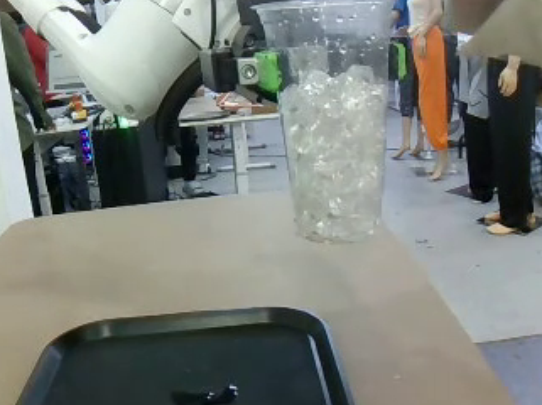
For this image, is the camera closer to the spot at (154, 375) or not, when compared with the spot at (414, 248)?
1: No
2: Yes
2: Yes

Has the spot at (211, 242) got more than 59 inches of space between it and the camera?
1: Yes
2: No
2: No

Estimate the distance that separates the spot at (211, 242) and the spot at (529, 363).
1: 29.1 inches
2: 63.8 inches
2: 63.8 inches

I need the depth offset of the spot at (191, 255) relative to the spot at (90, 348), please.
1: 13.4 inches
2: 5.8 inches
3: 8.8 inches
3: 8.8 inches

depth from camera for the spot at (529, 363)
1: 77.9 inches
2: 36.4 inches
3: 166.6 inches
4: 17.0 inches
1: 77.9 inches

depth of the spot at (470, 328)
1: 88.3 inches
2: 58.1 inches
1: 88.3 inches

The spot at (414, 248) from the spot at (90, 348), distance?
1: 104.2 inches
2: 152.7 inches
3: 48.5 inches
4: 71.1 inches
1: 104.2 inches

